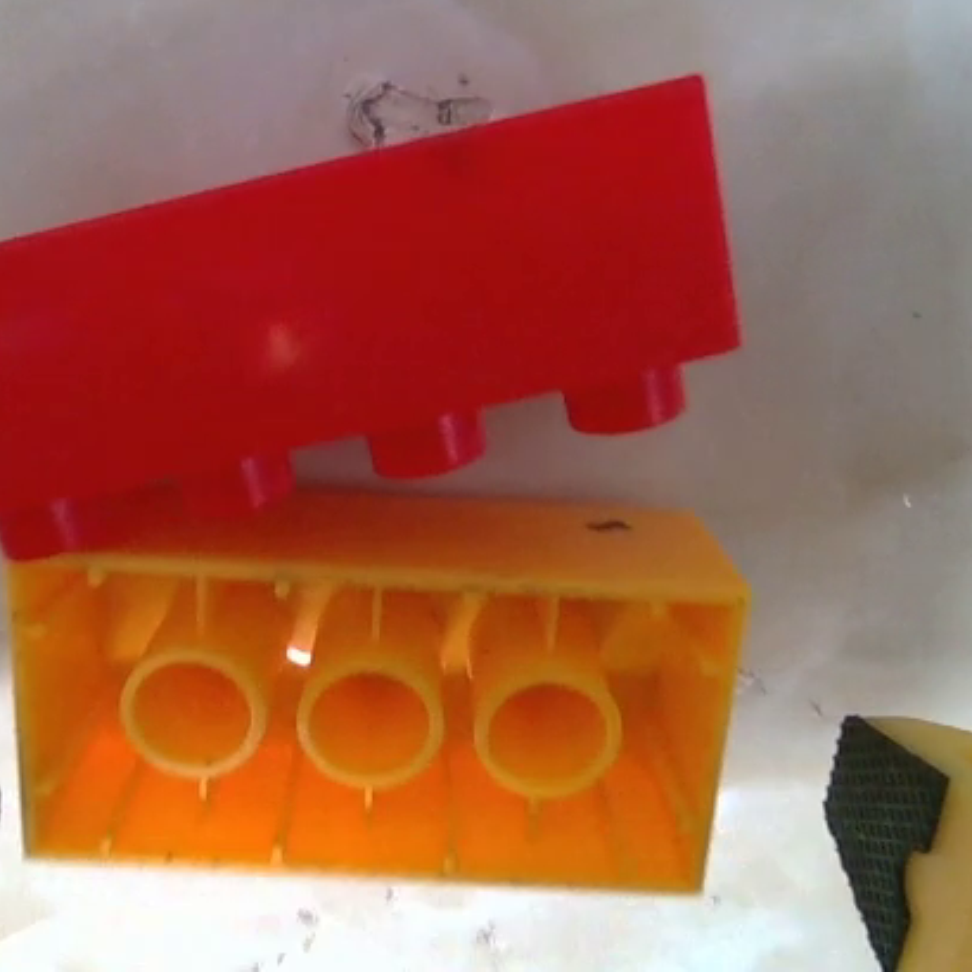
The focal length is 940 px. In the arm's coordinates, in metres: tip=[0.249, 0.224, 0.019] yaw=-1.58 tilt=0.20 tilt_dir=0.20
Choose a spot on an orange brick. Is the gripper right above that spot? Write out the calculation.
Orange brick: pixel (375, 724)
Where the gripper would land: (416, 765)
Offset right in the picture ≈ -0.004 m
Offset up in the picture ≈ 0.008 m
Picture right, in the arm's axes = (cos(yaw), sin(yaw)) = (cos(-1.58), sin(-1.58)) = (-0.009, -1.000)
Picture up, in the arm's axes = (-sin(yaw), cos(yaw)) = (1.000, -0.009)
Move = offset right × picture right + offset up × picture up = -0.004 × (-0.009, -1.000) + 0.008 × (1.000, -0.009) = (0.008, 0.004) m
Target = tip + move = (0.249, 0.224) + (0.008, 0.004) = (0.257, 0.228) m
Length of the move = √(0.008² + 0.004²) = 0.009 m
Lined up (within 0.02 m)? 0.009 < 0.02, so yes
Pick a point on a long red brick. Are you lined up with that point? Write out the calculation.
Long red brick: pixel (292, 321)
Where the gripper would land: (416, 765)
Offset right in the picture ≈ -0.008 m
Offset up in the picture ≈ 0.048 m
Picture right, in the arm's axes = (cos(yaw), sin(yaw)) = (cos(-1.58), sin(-1.58)) = (-0.009, -1.000)
Picture up, in the arm's axes = (-sin(yaw), cos(yaw)) = (1.000, -0.009)
Move = offset right × picture right + offset up × picture up = -0.008 × (-0.009, -1.000) + 0.048 × (1.000, -0.009) = (0.048, 0.008) m
Target = tip + move = (0.249, 0.224) + (0.048, 0.008) = (0.297, 0.232) m
Length of the move = √(0.048² + 0.008²) = 0.049 m
Lined up (within 0.02 m)? 0.049 ≥ 0.02, so no
